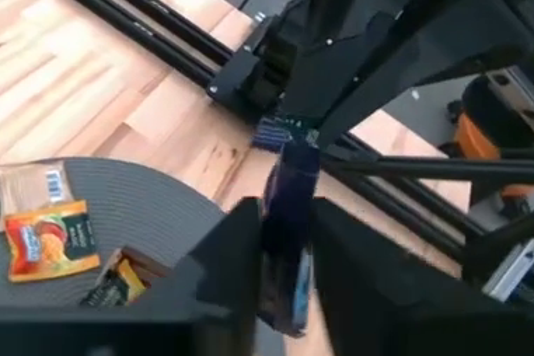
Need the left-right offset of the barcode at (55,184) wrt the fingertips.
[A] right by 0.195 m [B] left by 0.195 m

[B]

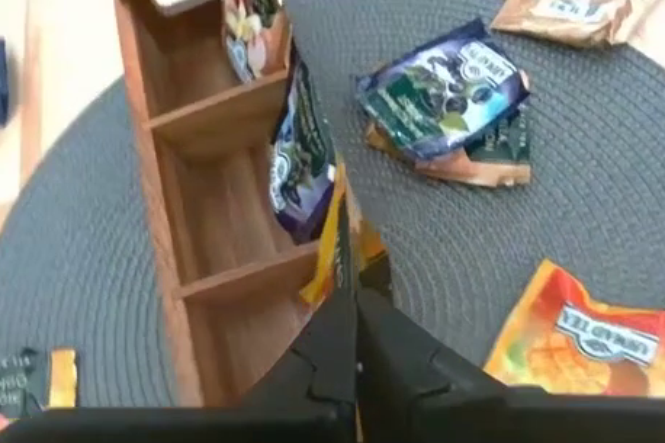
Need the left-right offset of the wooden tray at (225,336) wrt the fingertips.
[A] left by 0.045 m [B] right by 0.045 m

[A]

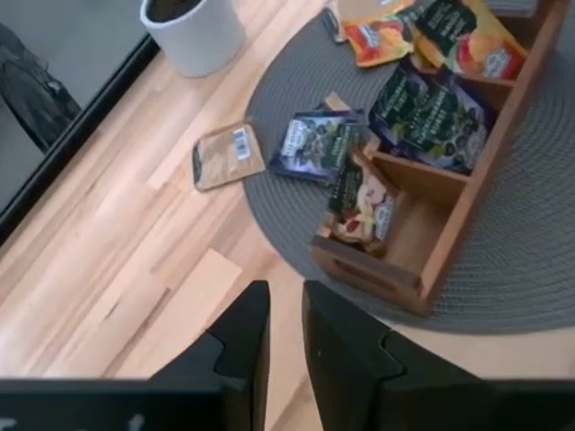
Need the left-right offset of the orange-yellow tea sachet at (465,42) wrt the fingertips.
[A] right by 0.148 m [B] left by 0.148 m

[A]

